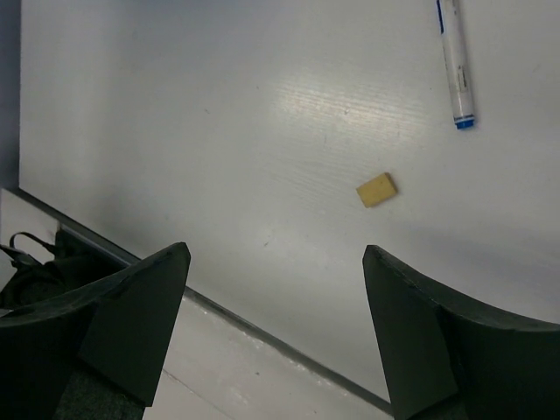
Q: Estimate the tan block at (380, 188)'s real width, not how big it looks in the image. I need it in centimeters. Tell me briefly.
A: To fit around the tan block at (380, 188), the fingers should spread 2.1 cm.
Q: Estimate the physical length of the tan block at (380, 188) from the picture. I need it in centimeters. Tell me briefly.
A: Measured end to end, the tan block at (380, 188) is approximately 3.3 cm.
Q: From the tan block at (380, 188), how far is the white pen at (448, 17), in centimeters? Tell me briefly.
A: The tan block at (380, 188) and the white pen at (448, 17) are 15.1 cm apart.
